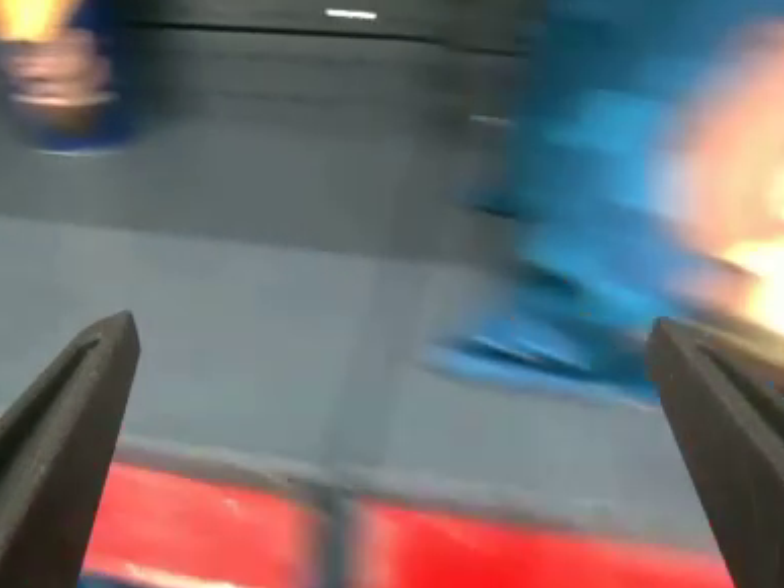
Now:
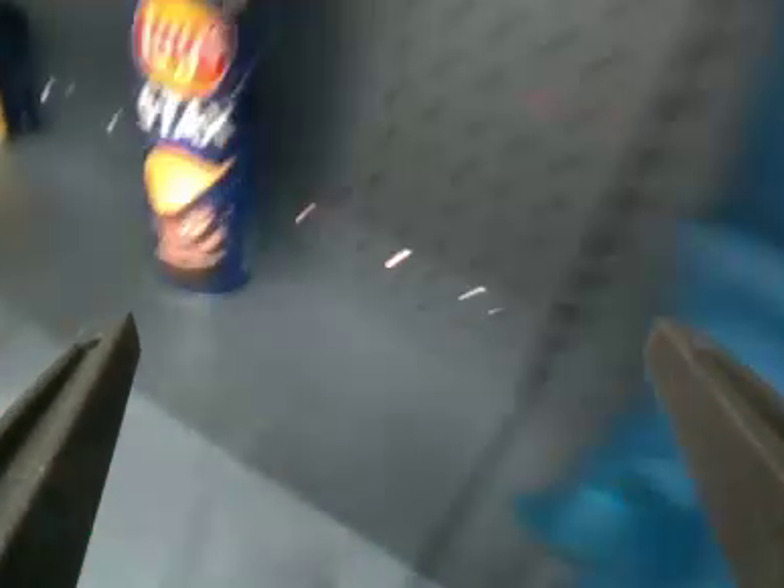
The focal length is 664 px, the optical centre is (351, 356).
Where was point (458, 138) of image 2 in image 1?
out of view
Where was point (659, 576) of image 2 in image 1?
[552, 42]
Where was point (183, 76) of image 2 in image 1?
out of view
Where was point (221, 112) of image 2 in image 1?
out of view
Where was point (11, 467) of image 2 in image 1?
on the gripper
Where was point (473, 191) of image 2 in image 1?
out of view
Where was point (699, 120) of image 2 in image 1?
out of view
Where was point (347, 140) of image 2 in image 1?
out of view
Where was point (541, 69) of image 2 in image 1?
out of view
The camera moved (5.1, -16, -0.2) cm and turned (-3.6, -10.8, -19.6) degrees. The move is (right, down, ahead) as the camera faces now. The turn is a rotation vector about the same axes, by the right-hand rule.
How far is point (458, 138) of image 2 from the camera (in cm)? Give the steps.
In image 1: out of view, so can't triangulate
Depth ≈ 33.7 cm
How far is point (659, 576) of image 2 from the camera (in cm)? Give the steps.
In image 1: (552, 42)
Lens distortion: small
Without the rotation = (552, 42) rotated by (3.6, 10.8, 19.6) degrees = (823, 77)
Parallax in y = 77 - 576 = -499 px
Pixels from centre = 77 - 356 = -279 px
Depth = (focal length × move down - pixels from centre × move ahead) / parallax = (664 × (-16) - (-279) × (-0.2)) / (-499) = (-10624 - 55.8) / (-499) = -10679.8 / (-499) = 21.4 cm
